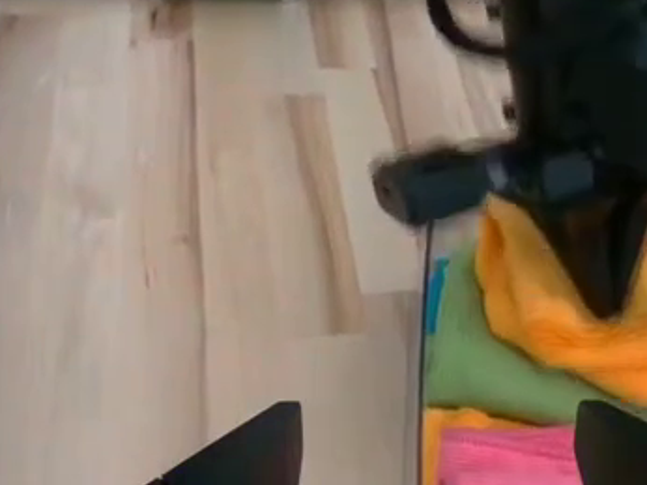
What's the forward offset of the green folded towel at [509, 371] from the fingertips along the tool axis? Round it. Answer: 16 cm forward.
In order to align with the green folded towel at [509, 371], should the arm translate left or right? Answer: Should be right.
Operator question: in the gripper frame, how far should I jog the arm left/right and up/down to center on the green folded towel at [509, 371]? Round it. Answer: It's 5 cm right and 7 cm down in the gripper's frame.
